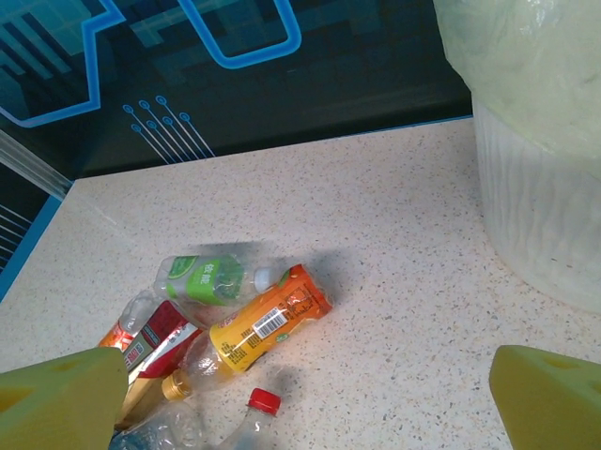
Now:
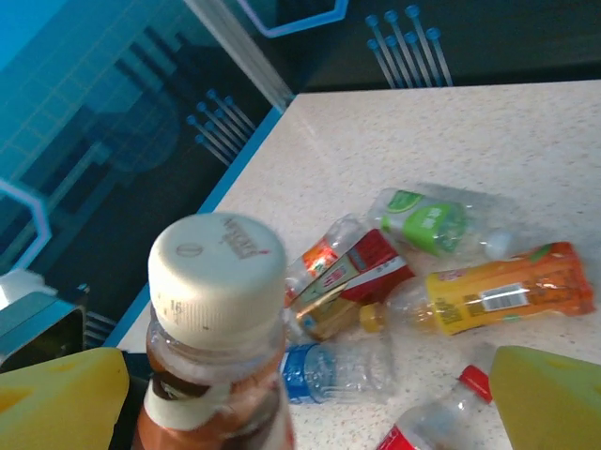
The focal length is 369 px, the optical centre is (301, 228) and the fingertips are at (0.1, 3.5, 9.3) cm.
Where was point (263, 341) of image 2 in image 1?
out of view
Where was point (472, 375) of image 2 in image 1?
[257, 396]
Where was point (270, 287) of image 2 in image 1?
out of view
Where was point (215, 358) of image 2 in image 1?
out of view
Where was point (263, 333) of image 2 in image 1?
out of view
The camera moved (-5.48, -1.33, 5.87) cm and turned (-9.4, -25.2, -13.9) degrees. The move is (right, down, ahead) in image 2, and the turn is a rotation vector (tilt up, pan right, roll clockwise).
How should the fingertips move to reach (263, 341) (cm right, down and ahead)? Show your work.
Same point in image 1: out of view, so can't triangulate
Estimated depth ~ 9.3 cm
Right of the camera = (x - centre x) * depth / focal length = (263 - 301) * 9.3 / 369 = -1.0 cm
Down from the camera = (y - centre y) * depth / focal length = (341 - 228) * 9.3 / 369 = 2.8 cm
From the fingertips = (right, down, depth) - fingertips = (-1.0, 2.8, 9.3) - (0.1, 3.5, 9.3) = (-1.1, -0.7, 0.0) cm
Between the fingers? yes
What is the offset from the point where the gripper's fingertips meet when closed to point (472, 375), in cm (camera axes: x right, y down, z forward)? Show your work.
Same point in image 1: (257, 396)
Lens distortion: small
Corrected for the turn = (257, 396) rotated by (9.4, 25.2, 13.9) degrees = (388, 335)
Shift in x = 388 - 472 = -84 px
Pixels from centre = 388 - 301 = 87 px
Depth = (focal length * move right - pixels from centre * move ahead) / shift = (369 * (-5.48) - 87 * 5.87) / (-84) = (-2022.12 - 510.69) / (-84) = -2532.81 / (-84) = 30.2 cm
Right of the camera ~ 14.1 cm
Down from the camera ~ 12.1 cm
From the fingertips = (right, down, depth) - fingertips = (14.1, 12.1, 30.2) - (0.1, 3.5, 9.3) = (14.0, 8.6, 20.9) cm
Between the fingers? no
